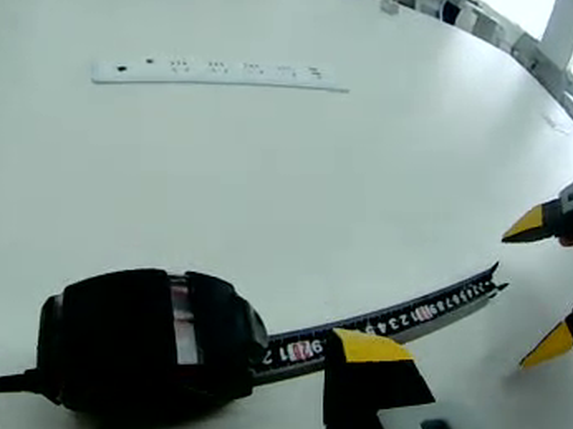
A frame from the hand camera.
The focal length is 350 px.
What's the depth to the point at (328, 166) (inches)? 12.1
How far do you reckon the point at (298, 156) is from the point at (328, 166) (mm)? 28
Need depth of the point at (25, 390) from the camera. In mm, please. 123
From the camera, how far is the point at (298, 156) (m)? 0.303
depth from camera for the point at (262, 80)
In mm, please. 368
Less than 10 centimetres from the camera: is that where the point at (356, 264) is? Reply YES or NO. NO
